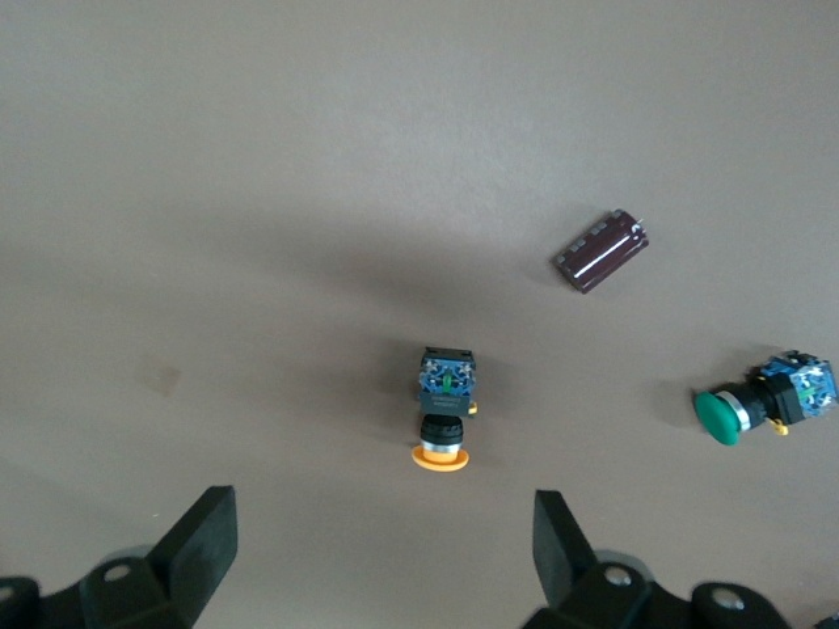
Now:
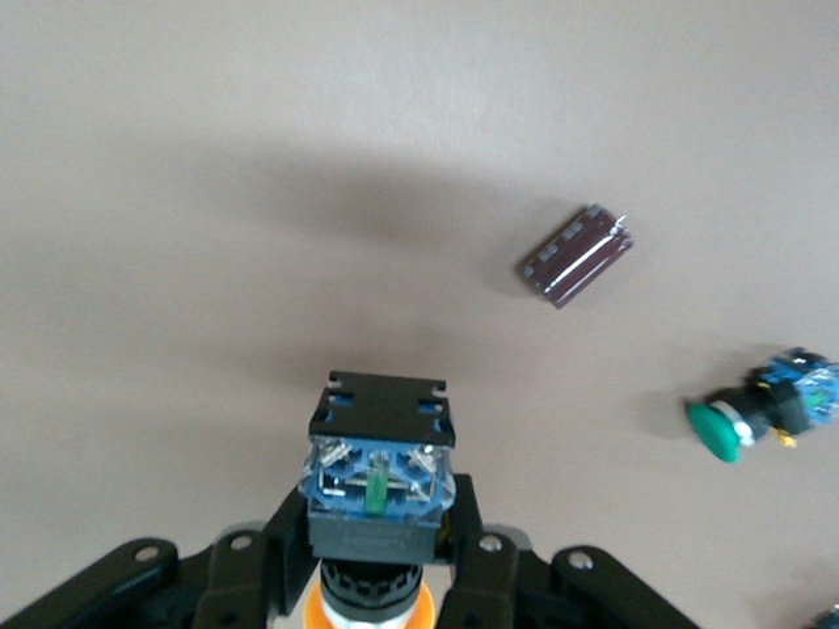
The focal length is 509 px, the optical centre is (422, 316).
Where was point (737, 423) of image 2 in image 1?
[738, 410]
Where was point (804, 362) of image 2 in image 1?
[798, 362]
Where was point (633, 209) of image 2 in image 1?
[651, 215]
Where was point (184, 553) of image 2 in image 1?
[239, 495]
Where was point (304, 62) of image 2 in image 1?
[393, 83]
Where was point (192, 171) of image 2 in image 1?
[295, 161]
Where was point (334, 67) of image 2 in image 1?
[416, 88]
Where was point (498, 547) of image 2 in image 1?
on the gripper
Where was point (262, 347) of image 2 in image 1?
[332, 312]
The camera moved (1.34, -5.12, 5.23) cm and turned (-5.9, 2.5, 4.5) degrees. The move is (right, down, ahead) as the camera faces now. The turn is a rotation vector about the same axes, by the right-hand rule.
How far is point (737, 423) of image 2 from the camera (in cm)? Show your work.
Same point in image 1: (738, 410)
Lens distortion: small
Corrected for the turn = (738, 410) rotated by (5.9, -2.5, -4.5) degrees = (709, 332)
Disparity in y = 332 - 423 = -91 px
Pixels from centre = 332 - 316 = 16 px
Depth = (focal length * move down - pixels from centre * move ahead) / disparity = (509 * (-5.12) - 16 * 5.23) / (-91) = (-2606.08 - 83.68) / (-91) = -2689.76 / (-91) = 29.6 cm
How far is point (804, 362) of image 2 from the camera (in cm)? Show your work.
Same point in image 1: (798, 362)
Lens distortion: small
Corrected for the turn = (798, 362) rotated by (5.9, -2.5, -4.5) degrees = (765, 281)
Disparity in y = 281 - 362 = -81 px
Pixels from centre = 281 - 316 = -35 px
Depth = (focal length * move down - pixels from centre * move ahead) / disparity = (509 * (-5.12) - (-35) * 5.23) / (-81) = (-2606.08 - (-183.05)) / (-81) = -2423.03 / (-81) = 29.9 cm
